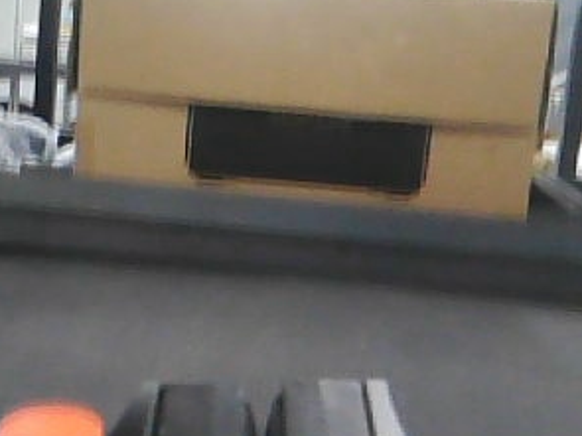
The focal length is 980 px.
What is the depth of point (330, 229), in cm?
93.2
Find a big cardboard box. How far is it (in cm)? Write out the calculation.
Location: (259, 83)
Opposite edges: (78, 70), (538, 108)
Size in pixels = sqrt((538 - 78)^2 + (108 - 70)^2) = 462 px
Physical size ≈ 44.7 cm
Depth = focal length * physical size / size in pixels = 980 * 44.7 / 462 = 94.8 cm
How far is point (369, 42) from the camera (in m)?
0.929
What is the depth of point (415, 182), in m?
0.959
